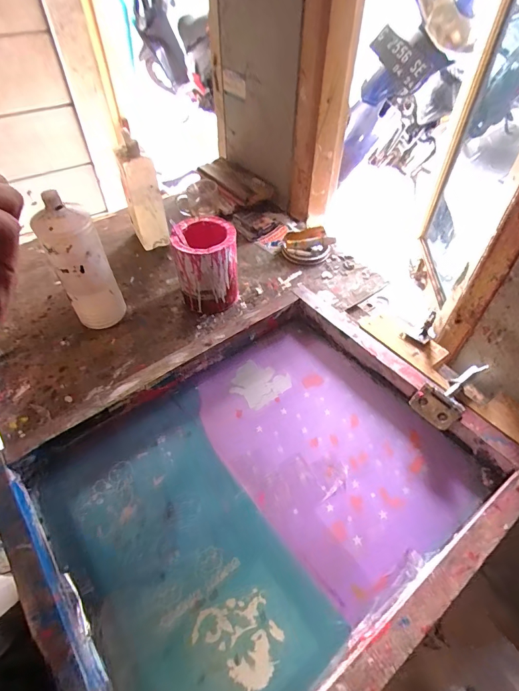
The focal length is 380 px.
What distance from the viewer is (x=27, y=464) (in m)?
0.494

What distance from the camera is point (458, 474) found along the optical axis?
50.4cm

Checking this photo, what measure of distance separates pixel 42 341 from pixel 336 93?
707 millimetres

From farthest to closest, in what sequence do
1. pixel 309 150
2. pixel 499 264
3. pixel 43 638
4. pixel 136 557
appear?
pixel 309 150
pixel 499 264
pixel 136 557
pixel 43 638

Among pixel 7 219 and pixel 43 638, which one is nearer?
pixel 7 219

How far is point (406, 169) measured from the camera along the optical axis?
6.281 ft

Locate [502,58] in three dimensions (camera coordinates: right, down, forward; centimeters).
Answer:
(78.4, -92.7, 122.6)

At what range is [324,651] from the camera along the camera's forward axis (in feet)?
1.265

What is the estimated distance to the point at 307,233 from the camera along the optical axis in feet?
2.672

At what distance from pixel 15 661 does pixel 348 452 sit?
0.442m

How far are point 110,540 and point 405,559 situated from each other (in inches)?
13.73

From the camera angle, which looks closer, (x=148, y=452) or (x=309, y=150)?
(x=148, y=452)

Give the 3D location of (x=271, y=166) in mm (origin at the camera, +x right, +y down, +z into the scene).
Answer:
(36, -555, 1175)

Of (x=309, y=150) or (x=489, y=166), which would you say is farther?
(x=489, y=166)

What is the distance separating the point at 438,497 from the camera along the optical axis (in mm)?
486

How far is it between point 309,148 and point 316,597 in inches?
31.51

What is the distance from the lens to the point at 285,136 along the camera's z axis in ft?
3.631

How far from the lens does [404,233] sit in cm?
168.4

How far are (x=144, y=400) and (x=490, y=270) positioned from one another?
1.912ft

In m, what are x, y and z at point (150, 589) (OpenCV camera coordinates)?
(-0.122, 0.274, 0.426)

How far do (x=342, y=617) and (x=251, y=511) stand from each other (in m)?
0.147

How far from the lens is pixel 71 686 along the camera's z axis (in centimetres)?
34.2

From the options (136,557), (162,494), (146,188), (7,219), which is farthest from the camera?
(146,188)
